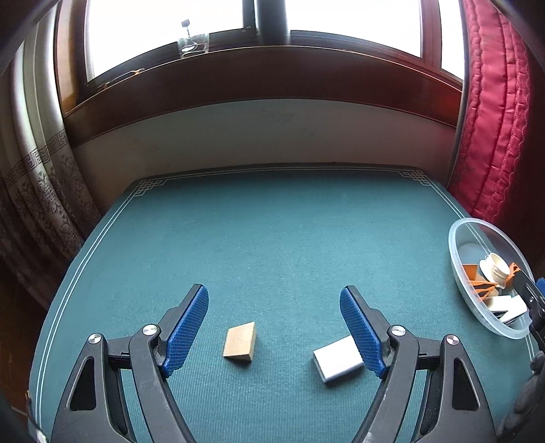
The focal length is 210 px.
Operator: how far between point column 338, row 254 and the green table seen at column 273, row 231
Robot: I get 3.7 inches.
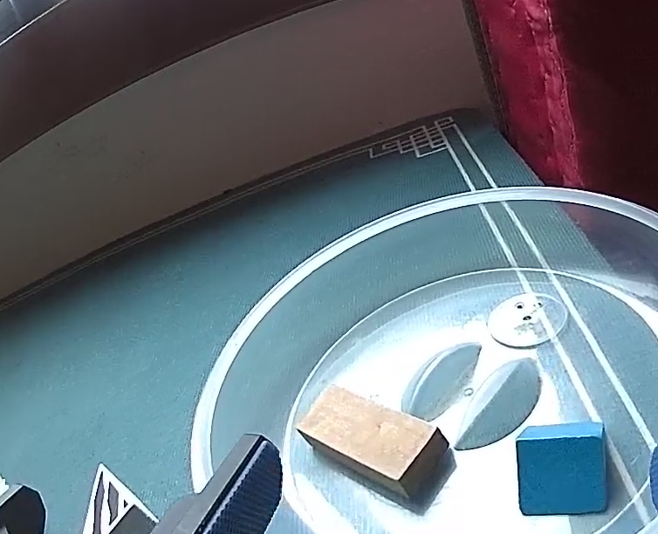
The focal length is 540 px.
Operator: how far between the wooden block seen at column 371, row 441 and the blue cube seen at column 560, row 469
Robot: I get 2.9 inches.
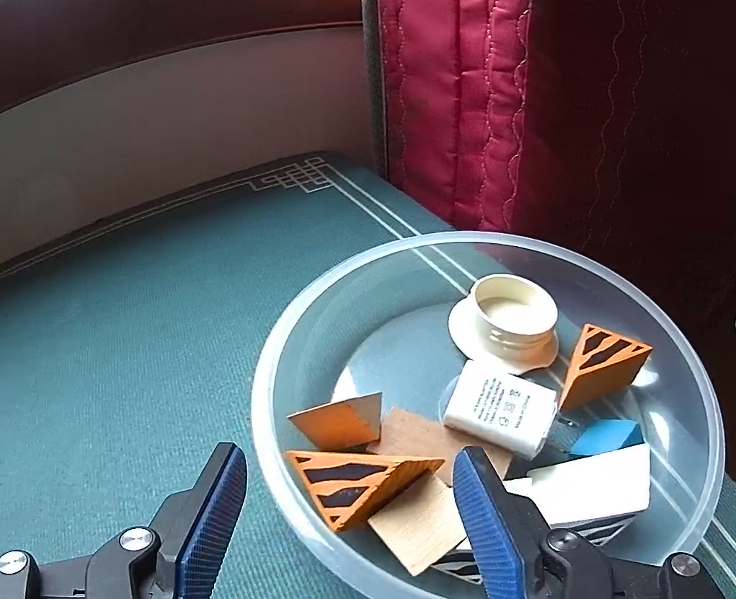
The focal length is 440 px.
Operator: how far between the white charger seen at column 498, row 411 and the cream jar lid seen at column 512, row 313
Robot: I get 3.2 inches.
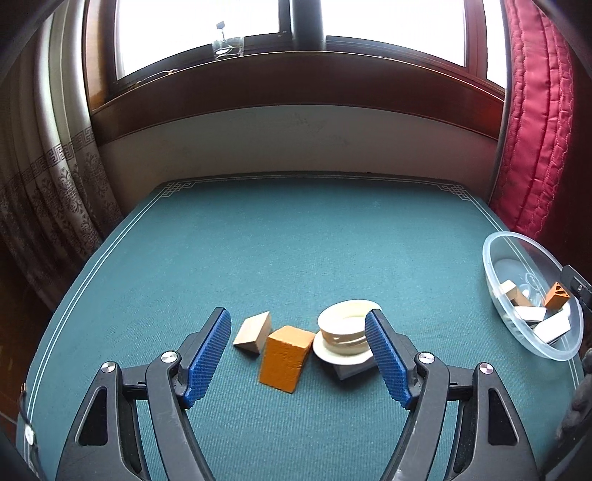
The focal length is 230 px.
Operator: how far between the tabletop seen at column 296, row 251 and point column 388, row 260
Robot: I get 4.5 inches.
